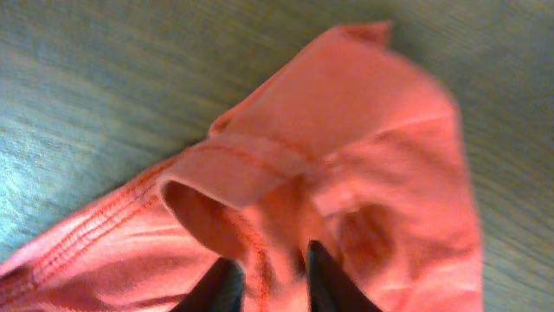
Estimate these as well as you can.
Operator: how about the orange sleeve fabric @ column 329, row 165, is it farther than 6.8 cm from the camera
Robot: yes
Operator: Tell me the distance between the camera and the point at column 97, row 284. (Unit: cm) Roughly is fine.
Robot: approx. 11 cm
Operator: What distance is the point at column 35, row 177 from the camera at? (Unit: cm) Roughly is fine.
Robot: approx. 10 cm
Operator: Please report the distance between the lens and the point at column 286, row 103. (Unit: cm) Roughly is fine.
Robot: approx. 9 cm
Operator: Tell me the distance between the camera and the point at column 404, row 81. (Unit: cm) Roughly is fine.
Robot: approx. 9 cm
